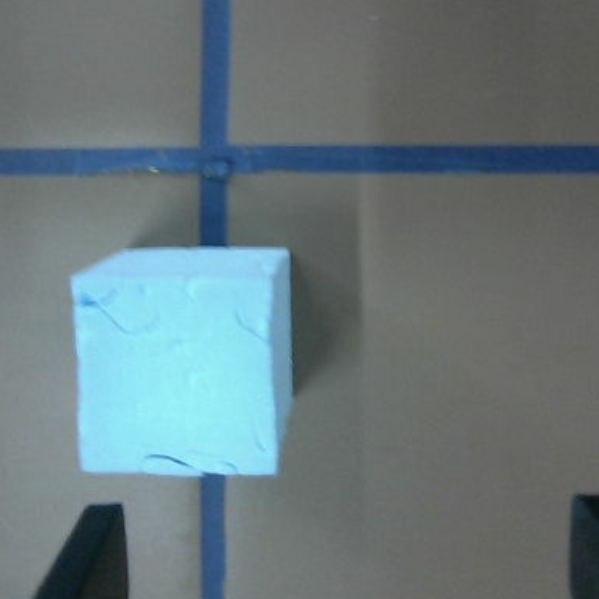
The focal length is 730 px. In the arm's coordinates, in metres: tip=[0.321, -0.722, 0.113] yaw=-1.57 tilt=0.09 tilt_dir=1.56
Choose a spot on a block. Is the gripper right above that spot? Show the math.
Block: at (183, 327)
Going straight down, the gripper lands at: (349, 382)
Gap right in the image ~ -0.048 m
Gap up in the image ~ 0.032 m
Image right, in the arm's axes = (cos(yaw), sin(yaw)) = (cos(-1.57), sin(-1.57)) = (0.001, -1.000)
Image up, in the arm's axes = (-sin(yaw), cos(yaw)) = (1.000, 0.001)
Move = gap right * image right + gap up * image up = -0.048 * (0.001, -1.000) + 0.032 * (1.000, 0.001) = (0.032, 0.048) m
New position = tip + move = (0.321, -0.722) + (0.032, 0.048) = (0.353, -0.674) m
Distance to move = sqrt(0.032**2 + 0.048**2) = 0.058 m
Lined up (within 0.02 m)? 0.058 >= 0.02, so no
